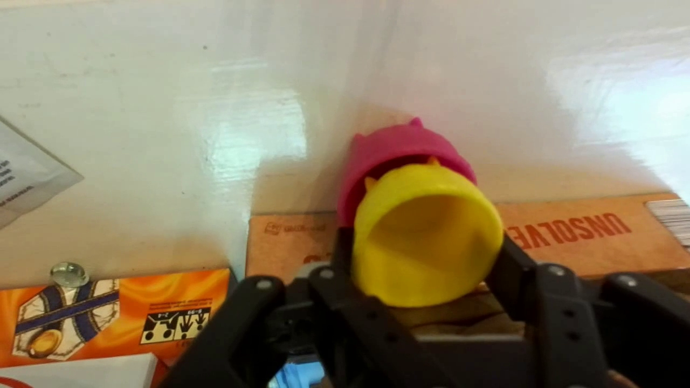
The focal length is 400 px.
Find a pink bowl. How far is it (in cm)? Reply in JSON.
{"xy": [401, 142], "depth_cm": 15.8}
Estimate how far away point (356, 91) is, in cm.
16.7
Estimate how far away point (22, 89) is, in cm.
15.0
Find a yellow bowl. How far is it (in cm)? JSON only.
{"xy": [426, 237], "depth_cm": 17.5}
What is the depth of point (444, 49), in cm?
15.8
